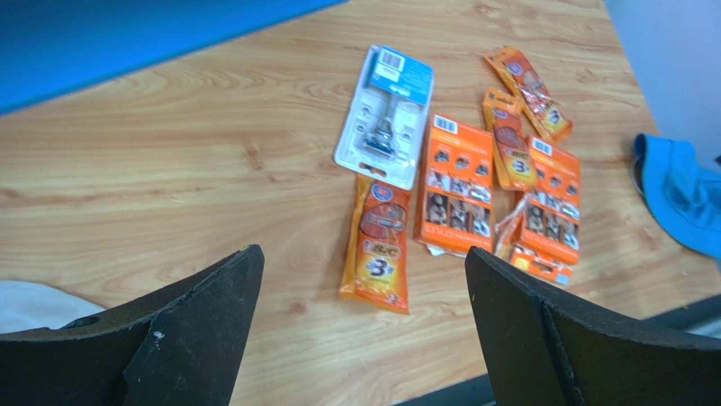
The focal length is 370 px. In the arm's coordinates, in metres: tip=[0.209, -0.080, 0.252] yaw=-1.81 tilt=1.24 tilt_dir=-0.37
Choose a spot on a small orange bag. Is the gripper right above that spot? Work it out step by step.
Small orange bag: pixel (374, 283)
Spot straight below the gripper: (276, 301)
Error right in the image ≈ 0.096 m
Error up in the image ≈ 0.020 m
Image right, in the arm's axes = (cos(yaw), sin(yaw)) = (cos(-1.81), sin(-1.81)) = (-0.237, -0.972)
Image up, in the arm's axes = (-sin(yaw), cos(yaw)) = (0.972, -0.237)
Move = error right * image right + error up * image up = 0.096 * (-0.237, -0.972) + 0.020 * (0.972, -0.237) = (-0.003, -0.098) m
Target = tip + move = (0.209, -0.080) + (-0.003, -0.098) = (0.206, -0.178) m
Distance to move = sqrt((-0.003)^2 + (-0.098)^2) = 0.098 m
Lined up (within 0.02 m)? 0.098 >= 0.02, so no
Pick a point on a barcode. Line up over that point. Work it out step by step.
Barcode: pixel (444, 123)
Spot straight below the gripper: (276, 301)
Error right in the image ≈ 0.193 m
Error up in the image ≈ 0.237 m
Image right, in the arm's axes = (cos(yaw), sin(yaw)) = (cos(-1.81), sin(-1.81)) = (-0.237, -0.972)
Image up, in the arm's axes = (-sin(yaw), cos(yaw)) = (0.972, -0.237)
Move = error right * image right + error up * image up = 0.193 * (-0.237, -0.972) + 0.237 * (0.972, -0.237) = (0.185, -0.244) m
Target = tip + move = (0.209, -0.080) + (0.185, -0.244) = (0.394, -0.324) m
Distance to move = sqrt(0.185^2 + (-0.244)^2) = 0.306 m
Lined up before moving (within 0.02 m)? 0.306 >= 0.02, so no
